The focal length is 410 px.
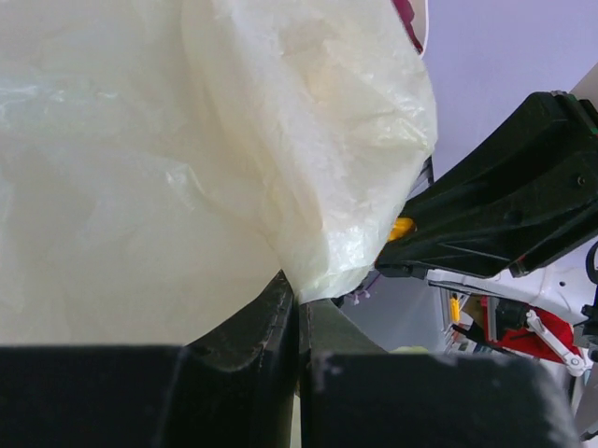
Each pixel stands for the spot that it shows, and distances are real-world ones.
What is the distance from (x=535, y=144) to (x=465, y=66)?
565 mm

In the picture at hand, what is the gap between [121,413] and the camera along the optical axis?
30mm

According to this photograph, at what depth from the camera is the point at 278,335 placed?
86 mm

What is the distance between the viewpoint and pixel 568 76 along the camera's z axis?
0.608 metres

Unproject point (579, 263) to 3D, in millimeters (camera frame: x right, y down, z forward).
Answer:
(360, 51, 499)

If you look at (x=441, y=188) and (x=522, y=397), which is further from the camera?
(x=441, y=188)

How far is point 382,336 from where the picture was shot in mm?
779

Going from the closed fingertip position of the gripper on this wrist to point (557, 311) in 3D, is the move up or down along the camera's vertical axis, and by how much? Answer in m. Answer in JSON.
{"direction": "down", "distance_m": 0.087}

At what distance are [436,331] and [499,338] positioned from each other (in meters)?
0.671

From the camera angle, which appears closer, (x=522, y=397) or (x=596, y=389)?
(x=522, y=397)

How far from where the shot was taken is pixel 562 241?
0.224m

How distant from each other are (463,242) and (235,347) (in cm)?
19.7

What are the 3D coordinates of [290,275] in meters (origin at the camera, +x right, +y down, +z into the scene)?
(-0.003, 0.017, 0.134)

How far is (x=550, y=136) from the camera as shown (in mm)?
207

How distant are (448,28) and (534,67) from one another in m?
0.157

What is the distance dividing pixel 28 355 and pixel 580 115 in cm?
24.3

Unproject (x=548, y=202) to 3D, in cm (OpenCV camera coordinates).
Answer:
(12.7, -1.1, 20.1)

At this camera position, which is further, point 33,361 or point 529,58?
point 529,58

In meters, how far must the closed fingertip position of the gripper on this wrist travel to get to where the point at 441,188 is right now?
0.128

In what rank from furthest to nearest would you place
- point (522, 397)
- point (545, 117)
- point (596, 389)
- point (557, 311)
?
1. point (596, 389)
2. point (557, 311)
3. point (545, 117)
4. point (522, 397)

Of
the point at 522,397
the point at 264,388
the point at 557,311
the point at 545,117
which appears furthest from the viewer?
the point at 557,311

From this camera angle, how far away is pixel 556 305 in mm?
467

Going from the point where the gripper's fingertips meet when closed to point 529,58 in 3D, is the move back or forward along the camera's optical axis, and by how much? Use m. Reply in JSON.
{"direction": "forward", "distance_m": 0.481}

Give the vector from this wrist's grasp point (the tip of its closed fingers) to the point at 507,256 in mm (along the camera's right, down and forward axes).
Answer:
(129, 1, 95)

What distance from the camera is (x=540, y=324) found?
1.337 meters

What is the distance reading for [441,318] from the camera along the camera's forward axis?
39.46 inches

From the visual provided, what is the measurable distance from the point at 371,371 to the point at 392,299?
0.793 metres
